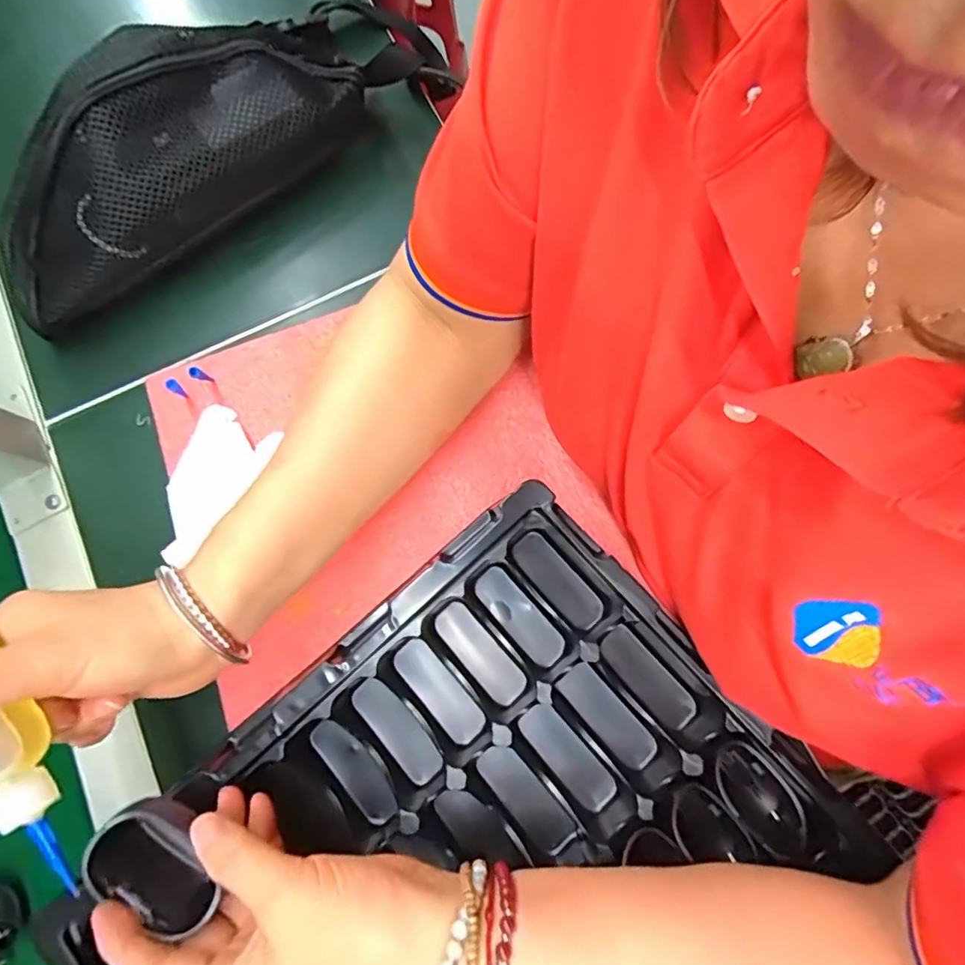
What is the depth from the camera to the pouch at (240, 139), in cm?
38.4
